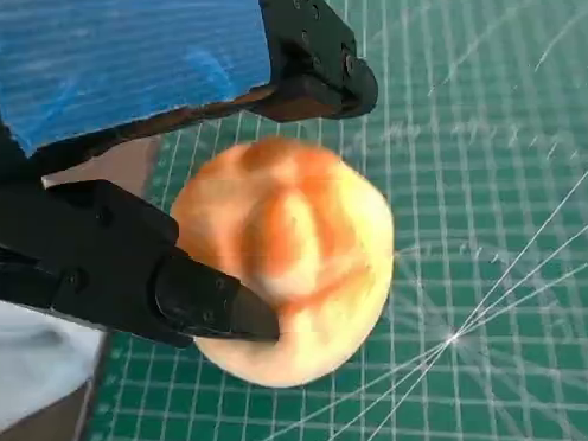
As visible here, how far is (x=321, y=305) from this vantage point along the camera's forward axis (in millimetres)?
129

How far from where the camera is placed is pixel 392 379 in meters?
0.15

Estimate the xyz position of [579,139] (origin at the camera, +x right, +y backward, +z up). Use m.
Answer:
(0.111, -0.183, 0.032)

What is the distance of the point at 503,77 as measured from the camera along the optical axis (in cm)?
20.5

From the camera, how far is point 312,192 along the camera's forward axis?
0.13m

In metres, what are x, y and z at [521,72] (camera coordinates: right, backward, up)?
(0.099, -0.204, 0.064)

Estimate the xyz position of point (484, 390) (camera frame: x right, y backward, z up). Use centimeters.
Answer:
(6.1, -14.9, -5.4)

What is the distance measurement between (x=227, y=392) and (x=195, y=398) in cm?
1.2

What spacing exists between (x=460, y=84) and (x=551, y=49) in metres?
0.04

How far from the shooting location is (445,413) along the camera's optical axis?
14.8 cm

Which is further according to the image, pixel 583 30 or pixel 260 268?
pixel 583 30

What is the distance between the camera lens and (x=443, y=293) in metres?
0.17

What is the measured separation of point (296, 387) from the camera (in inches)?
6.28

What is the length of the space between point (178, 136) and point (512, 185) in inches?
5.93

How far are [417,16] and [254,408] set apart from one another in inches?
7.83

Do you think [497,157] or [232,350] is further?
[497,157]

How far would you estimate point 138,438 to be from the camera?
0.16m

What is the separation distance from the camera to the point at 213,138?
22.2cm

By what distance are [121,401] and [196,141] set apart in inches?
4.69

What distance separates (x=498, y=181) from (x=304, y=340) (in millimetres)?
105

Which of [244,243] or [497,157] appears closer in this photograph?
[244,243]
